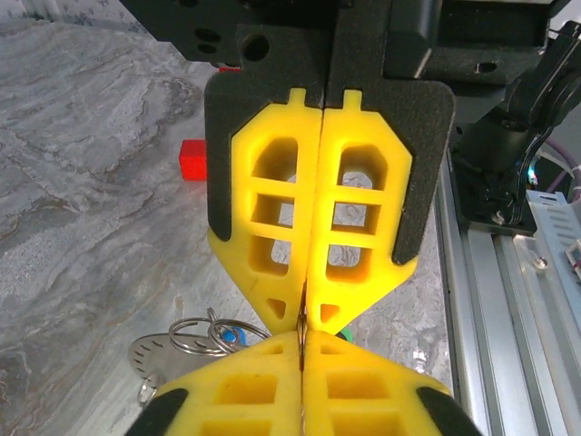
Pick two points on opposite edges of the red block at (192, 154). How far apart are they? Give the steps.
True size ≈ 3.9 cm
Endpoints: (192, 140), (192, 180)
Size in the image = 180 − 140 = 40 px
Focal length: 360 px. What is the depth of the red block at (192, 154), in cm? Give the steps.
Distance from the camera = focal length × true size ÷ size in the image = 360 × 3.9 ÷ 40 = 35.1 cm
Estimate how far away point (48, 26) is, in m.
0.597
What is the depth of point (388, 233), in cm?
8.0
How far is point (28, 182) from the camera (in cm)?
34.1
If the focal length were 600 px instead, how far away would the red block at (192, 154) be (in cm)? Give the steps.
Distance from the camera = focal length × true size ÷ size in the image = 600 × 3.9 ÷ 40 = 58.5 cm
